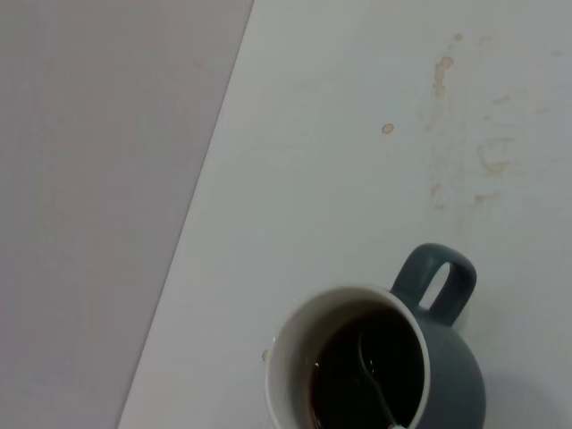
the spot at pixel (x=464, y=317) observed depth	12.1 inches
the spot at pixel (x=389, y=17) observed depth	17.0 inches
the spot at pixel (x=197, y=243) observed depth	17.4 inches
